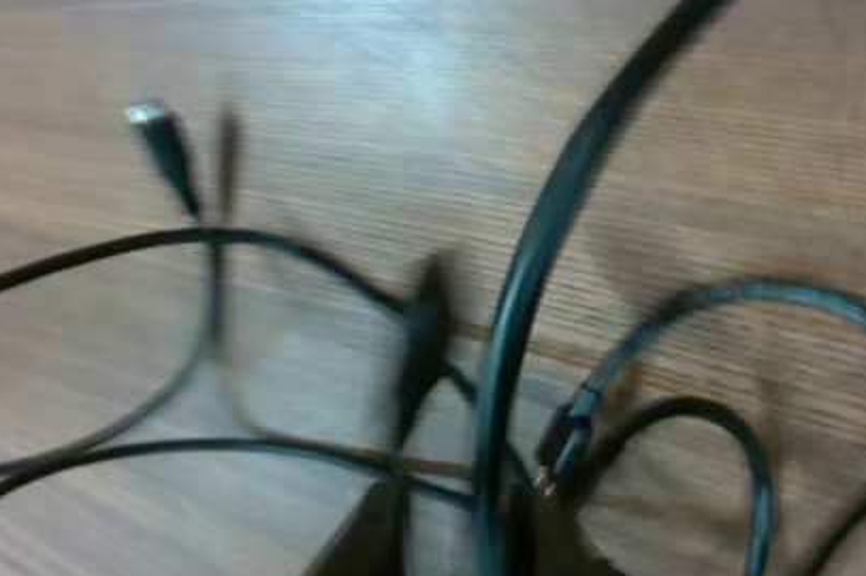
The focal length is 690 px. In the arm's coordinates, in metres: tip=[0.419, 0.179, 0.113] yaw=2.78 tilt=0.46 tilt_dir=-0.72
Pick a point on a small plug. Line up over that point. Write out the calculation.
Small plug: pixel (152, 118)
Where the gripper would land: (645, 279)
Error right in the image ~ -0.196 m
Error up in the image ~ 0.041 m
Image right, in the arm's axes = (cos(yaw), sin(yaw)) = (cos(2.78), sin(2.78)) = (-0.935, 0.354)
Image up, in the arm's axes = (-sin(yaw), cos(yaw)) = (-0.354, -0.935)
Move = error right * image right + error up * image up = -0.196 * (-0.935, 0.354) + 0.041 * (-0.354, -0.935) = (0.169, -0.108) m
Goal = tip + move = (0.419, 0.179) + (0.169, -0.108) = (0.588, 0.071) m
Distance to move = sqrt(0.169**2 + (-0.108)**2) = 0.201 m
Lined up to begin with (within 0.02 m)? 0.201 >= 0.02, so no
